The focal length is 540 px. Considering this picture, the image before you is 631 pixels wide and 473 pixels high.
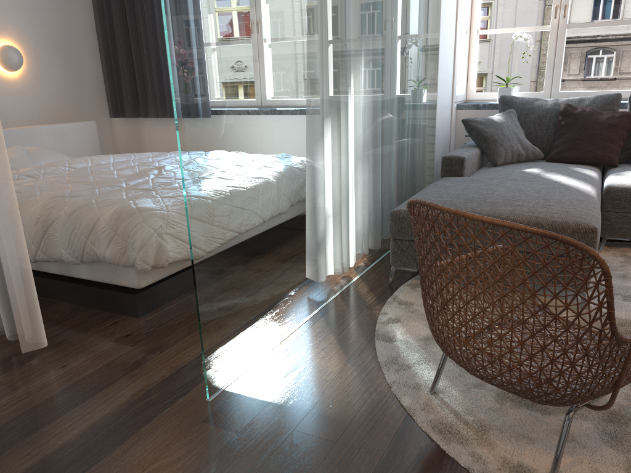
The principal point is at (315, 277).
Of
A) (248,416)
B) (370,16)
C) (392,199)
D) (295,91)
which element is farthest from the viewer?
(392,199)

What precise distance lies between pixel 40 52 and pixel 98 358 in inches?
145

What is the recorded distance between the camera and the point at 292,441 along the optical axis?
1.68 meters

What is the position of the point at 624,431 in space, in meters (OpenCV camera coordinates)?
(0.94, 0.47, 1.66)

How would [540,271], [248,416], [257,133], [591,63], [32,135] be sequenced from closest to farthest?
1. [248,416]
2. [257,133]
3. [540,271]
4. [32,135]
5. [591,63]

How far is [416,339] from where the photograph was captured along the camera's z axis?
228 centimetres

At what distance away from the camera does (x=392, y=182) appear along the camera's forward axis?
11.0 ft

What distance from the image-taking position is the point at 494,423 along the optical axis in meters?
1.71

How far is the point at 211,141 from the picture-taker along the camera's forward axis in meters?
1.73

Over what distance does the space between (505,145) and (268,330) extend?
7.99ft

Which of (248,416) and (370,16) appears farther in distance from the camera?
(370,16)

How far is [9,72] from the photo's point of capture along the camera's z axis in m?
4.48

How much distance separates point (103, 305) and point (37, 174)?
1109 millimetres

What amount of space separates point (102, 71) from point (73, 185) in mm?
2667

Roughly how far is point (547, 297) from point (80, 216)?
2243mm

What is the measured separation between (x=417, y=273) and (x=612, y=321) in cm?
182

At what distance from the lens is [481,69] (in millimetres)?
57357

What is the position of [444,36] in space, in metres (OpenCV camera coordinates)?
(0.94, -1.75, 3.96)

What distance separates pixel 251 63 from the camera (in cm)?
187

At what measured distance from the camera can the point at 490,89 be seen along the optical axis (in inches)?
2258

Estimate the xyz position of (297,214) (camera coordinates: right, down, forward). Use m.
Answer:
(-0.07, -0.27, 2.31)

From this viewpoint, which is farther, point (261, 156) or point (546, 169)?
point (546, 169)
